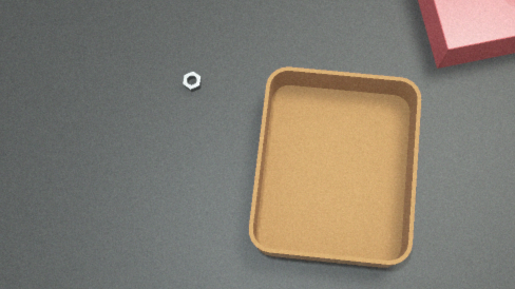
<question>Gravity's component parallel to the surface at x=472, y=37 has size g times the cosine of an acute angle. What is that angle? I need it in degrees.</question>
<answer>90</answer>
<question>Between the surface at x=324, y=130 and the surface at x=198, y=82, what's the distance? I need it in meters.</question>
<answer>0.105</answer>
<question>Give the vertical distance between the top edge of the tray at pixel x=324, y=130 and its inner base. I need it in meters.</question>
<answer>0.028</answer>
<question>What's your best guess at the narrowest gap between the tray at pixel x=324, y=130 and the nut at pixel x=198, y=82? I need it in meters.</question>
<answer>0.055</answer>
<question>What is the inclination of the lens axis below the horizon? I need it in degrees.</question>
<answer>73</answer>
